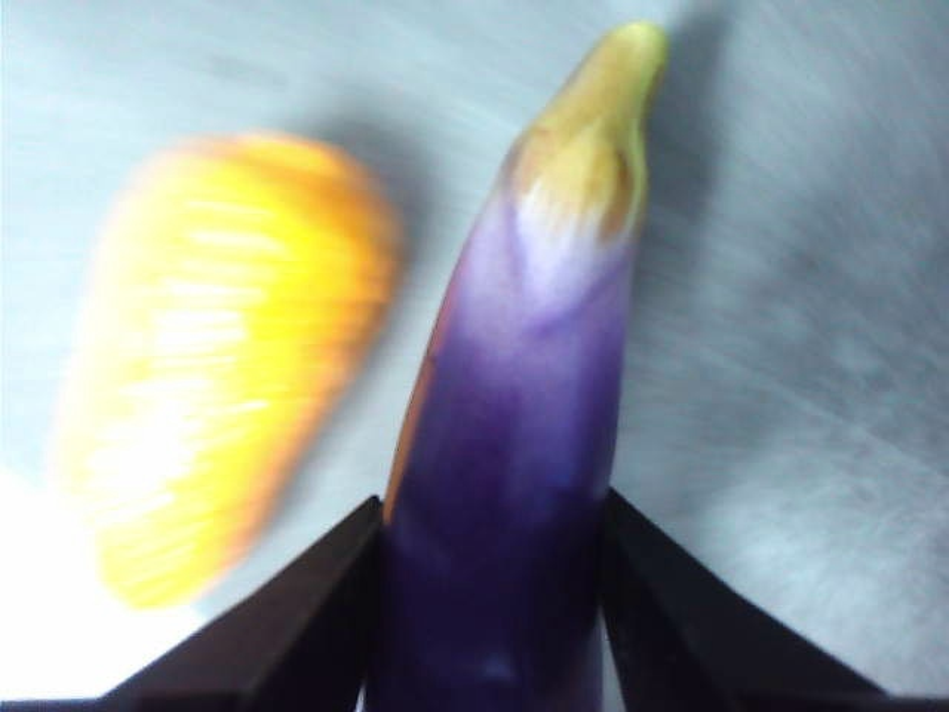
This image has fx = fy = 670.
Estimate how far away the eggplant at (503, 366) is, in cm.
9.9
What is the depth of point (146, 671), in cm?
7.0
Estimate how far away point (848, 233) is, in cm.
12.7
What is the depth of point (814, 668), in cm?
6.9
